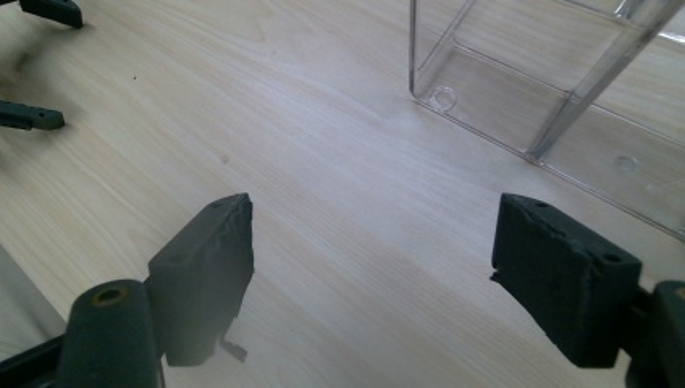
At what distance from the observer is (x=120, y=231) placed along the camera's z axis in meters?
0.244

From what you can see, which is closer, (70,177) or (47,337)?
(70,177)

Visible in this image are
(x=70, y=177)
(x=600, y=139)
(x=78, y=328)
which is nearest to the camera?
(x=78, y=328)

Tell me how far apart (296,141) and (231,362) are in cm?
14.1

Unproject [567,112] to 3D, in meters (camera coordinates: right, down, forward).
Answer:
(0.128, -0.046, 0.197)

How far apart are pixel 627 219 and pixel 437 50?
142 mm

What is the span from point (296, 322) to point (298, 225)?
5.7cm

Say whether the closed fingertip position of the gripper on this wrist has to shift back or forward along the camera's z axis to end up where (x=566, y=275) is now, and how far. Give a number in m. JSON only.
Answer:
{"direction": "back", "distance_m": 0.042}

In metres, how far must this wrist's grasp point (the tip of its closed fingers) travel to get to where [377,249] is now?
0.095

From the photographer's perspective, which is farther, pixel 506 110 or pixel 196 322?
pixel 506 110

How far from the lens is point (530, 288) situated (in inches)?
3.24

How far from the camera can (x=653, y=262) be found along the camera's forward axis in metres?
0.172

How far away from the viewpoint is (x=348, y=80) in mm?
232

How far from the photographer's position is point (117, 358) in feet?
0.165

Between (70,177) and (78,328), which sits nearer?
(78,328)

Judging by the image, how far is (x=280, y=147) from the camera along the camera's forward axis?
0.231 meters

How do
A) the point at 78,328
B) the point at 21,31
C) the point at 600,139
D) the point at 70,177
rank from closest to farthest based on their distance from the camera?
1. the point at 78,328
2. the point at 600,139
3. the point at 70,177
4. the point at 21,31

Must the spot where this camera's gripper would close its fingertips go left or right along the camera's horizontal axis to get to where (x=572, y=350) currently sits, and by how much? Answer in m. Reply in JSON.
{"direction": "right", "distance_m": 0.037}

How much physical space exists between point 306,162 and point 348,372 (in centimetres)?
12.5

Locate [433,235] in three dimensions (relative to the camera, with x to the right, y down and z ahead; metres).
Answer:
(0.052, 0.024, 0.198)

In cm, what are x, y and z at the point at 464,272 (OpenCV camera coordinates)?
(6.6, 4.3, 19.0)

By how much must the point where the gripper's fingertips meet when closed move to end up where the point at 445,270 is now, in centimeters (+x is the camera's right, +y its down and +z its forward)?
(4.8, 3.6, 8.0)

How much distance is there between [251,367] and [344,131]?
152 mm

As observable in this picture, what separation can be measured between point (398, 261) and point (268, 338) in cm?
8.8

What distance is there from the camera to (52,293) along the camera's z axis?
0.245 m

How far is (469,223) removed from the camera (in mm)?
195

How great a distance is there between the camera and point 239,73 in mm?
252
